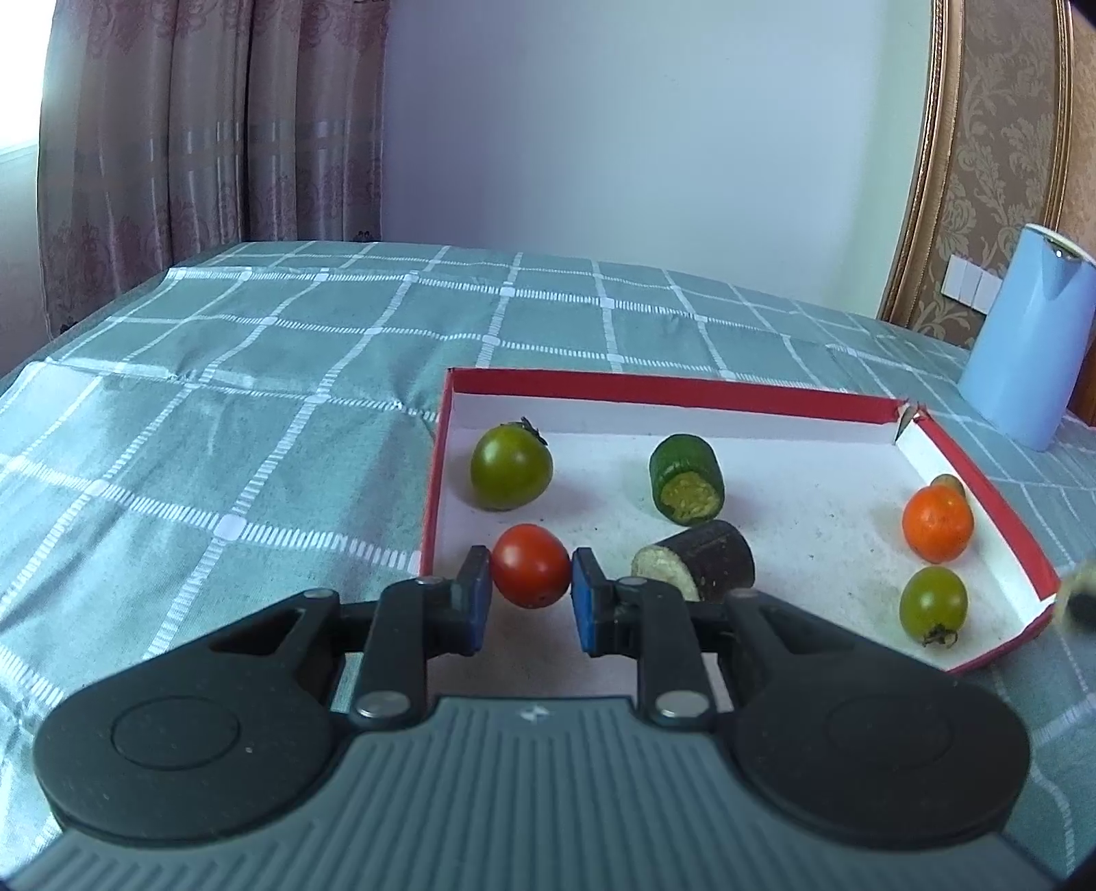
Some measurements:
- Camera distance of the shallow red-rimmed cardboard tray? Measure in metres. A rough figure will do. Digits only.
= 0.27
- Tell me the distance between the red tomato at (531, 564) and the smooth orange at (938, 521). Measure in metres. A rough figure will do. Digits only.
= 0.22
